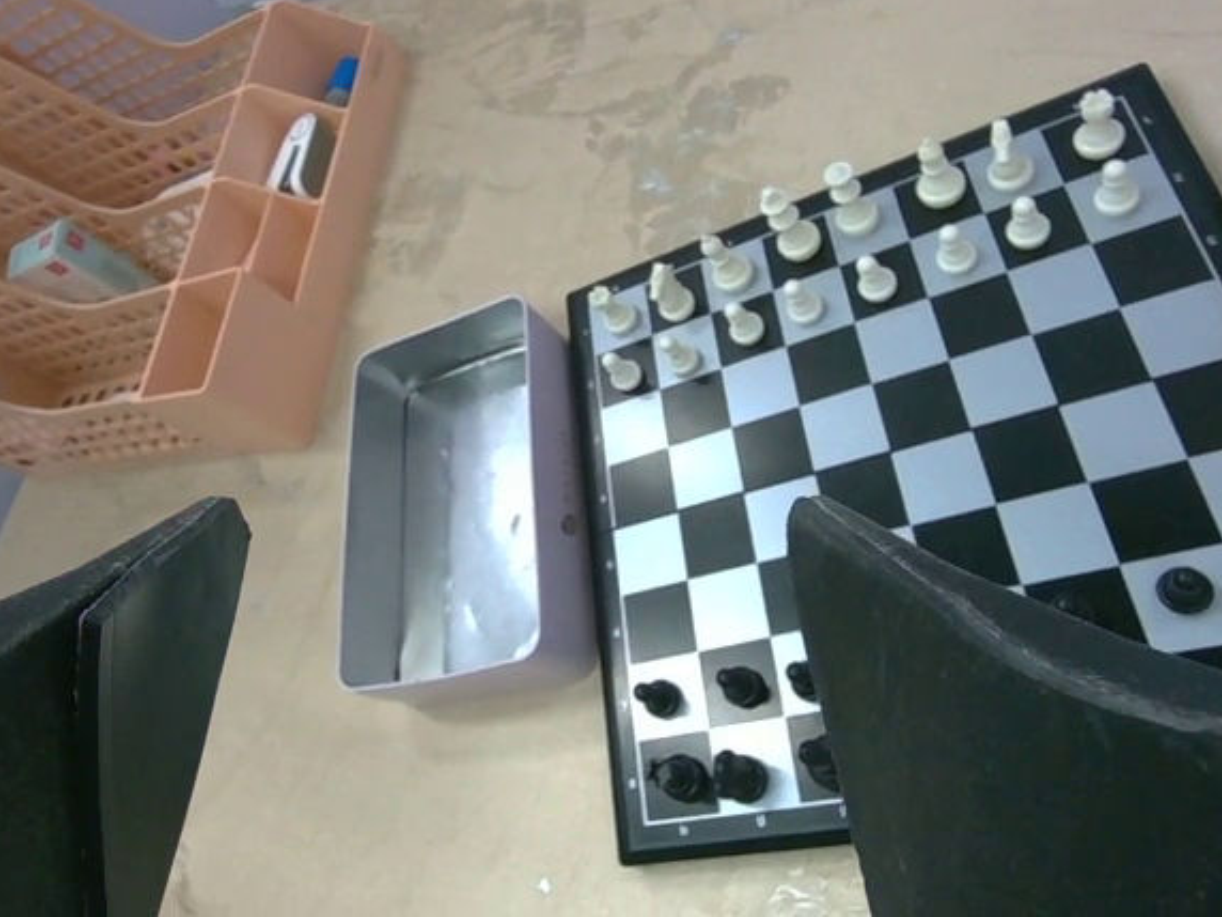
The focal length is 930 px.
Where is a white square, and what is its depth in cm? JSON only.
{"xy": [1056, 533], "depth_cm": 33.3}
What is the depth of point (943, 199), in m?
0.404
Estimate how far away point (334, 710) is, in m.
0.501
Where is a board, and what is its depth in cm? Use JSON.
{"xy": [1069, 415], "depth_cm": 34.7}
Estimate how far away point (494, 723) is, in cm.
44.4
